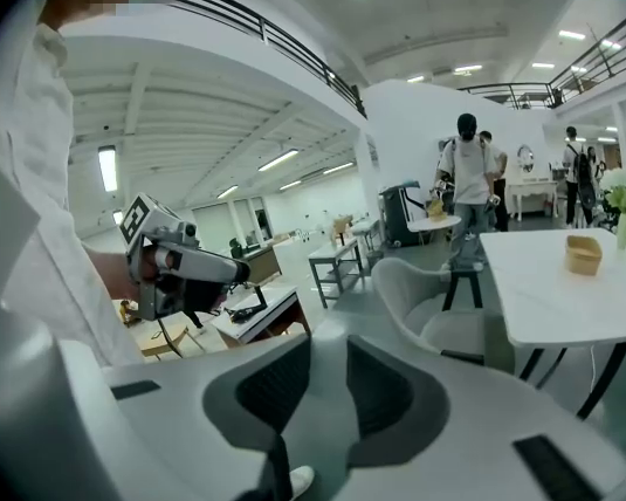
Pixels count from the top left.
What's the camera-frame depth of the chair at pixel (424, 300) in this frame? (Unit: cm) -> About 70 cm.
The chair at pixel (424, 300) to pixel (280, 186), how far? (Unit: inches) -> Looks like 225 in.
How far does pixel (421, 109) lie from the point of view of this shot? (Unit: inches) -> Looks like 109 in.
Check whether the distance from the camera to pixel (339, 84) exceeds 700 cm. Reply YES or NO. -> NO
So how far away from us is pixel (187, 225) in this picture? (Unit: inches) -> 9 in or so.
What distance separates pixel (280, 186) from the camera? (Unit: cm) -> About 566 cm.
